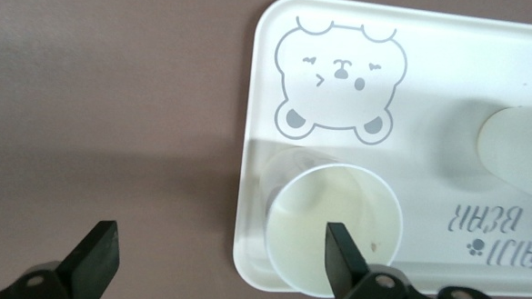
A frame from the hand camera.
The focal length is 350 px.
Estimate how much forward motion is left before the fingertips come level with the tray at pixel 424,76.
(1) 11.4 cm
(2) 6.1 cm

(1) 11.4 cm

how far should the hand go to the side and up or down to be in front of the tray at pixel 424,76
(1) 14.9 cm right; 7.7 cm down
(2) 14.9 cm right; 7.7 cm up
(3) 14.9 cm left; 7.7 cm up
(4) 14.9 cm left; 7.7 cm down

(2) 14.9 cm right; 7.7 cm up

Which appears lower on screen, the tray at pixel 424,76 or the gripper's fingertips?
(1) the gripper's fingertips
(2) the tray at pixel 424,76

(1) the gripper's fingertips

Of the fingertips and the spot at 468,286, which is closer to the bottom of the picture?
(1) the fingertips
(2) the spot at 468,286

(2) the spot at 468,286

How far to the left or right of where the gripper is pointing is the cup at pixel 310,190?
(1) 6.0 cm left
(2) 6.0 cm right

(2) 6.0 cm right

